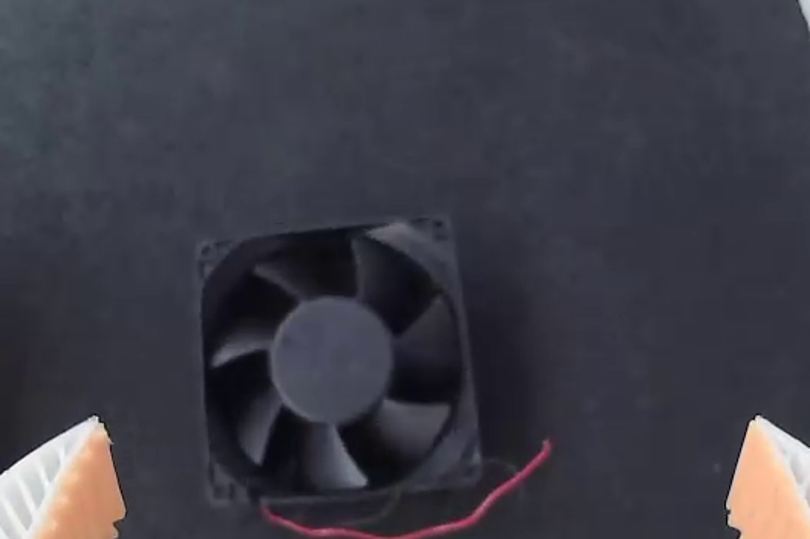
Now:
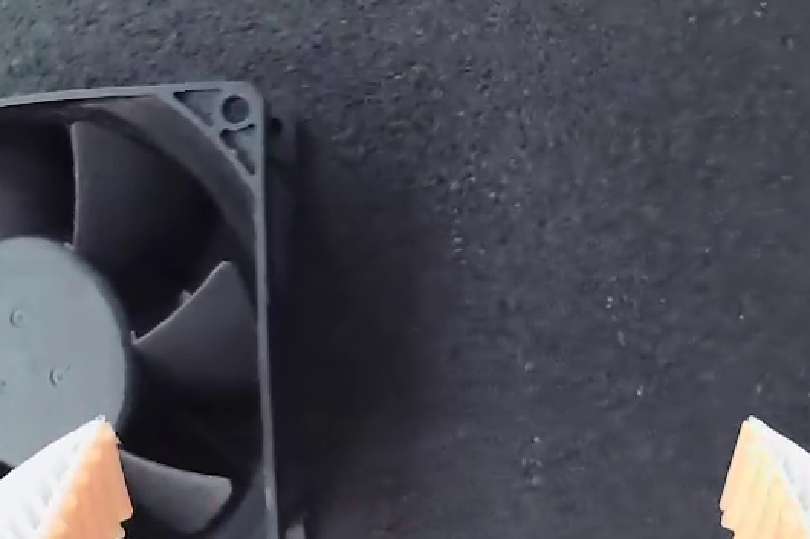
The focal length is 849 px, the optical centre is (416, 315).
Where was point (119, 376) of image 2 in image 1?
[389, 360]
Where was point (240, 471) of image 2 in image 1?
[454, 403]
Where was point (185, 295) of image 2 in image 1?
[416, 325]
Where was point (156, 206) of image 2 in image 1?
[398, 282]
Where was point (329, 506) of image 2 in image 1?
[488, 452]
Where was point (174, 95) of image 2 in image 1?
[407, 225]
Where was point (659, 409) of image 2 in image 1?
[654, 379]
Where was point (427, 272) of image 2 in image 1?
[525, 323]
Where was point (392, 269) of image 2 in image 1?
[507, 323]
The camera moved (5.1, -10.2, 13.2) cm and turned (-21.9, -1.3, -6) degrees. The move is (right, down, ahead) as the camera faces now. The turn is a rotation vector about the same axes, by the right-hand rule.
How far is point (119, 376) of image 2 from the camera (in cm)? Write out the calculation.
In image 1: (389, 360)
Lens distortion: too large to triangulate
Estimated depth ≈ 13.4 cm
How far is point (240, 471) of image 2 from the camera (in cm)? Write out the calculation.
In image 1: (454, 403)
Lens distortion: small
With the camera's turn undone = (454, 403) rotated by (21.9, 1.3, 6) degrees = (483, 77)
Disparity in y = 77 − 471 = -394 px
Pixels from centre = 77 − 315 = -238 px
Depth = (focal length × move down − pixels from centre × move ahead) / disparity = (849 × (-10.2) − (-238) × 13.2) / (-394) = (-8659.8 − (-3141.6)) / (-394) = -5518.2 / (-394) = 14.0 cm
